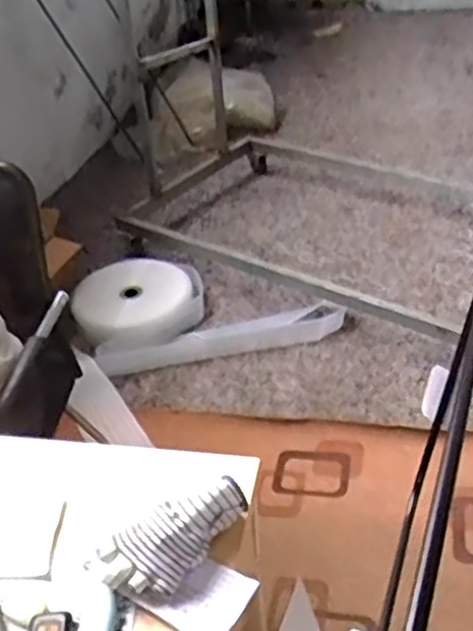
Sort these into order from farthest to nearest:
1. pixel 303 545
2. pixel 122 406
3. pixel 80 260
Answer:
pixel 80 260, pixel 122 406, pixel 303 545

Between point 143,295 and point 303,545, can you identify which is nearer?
point 303,545

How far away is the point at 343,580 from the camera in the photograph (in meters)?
1.53

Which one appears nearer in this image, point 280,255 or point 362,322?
point 362,322

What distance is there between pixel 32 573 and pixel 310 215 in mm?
2281

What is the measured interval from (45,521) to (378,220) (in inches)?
84.90

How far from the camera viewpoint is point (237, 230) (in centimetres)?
273.0

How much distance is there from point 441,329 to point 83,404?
99.3 centimetres

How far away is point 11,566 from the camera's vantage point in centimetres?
74.5

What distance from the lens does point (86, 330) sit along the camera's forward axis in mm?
2233

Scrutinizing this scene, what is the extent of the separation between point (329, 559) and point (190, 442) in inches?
19.25

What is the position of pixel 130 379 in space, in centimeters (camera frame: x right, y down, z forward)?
(-30.0, 18.1, 207.8)

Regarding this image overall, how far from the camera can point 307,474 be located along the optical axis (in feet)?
5.73

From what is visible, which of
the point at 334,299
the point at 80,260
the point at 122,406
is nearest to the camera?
the point at 122,406

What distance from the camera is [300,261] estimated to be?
99.53 inches

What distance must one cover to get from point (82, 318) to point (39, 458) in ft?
4.62

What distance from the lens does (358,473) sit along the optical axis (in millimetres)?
1699

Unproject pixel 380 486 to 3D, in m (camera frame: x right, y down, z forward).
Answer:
(0.334, 0.397, 1.657)

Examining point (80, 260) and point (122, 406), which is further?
point (80, 260)

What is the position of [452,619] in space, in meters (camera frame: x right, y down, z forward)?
(0.415, 0.584, 1.366)

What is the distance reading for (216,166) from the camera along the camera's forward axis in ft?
9.47

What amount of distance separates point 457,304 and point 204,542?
1.69 meters

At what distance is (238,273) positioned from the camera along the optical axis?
94.25 inches
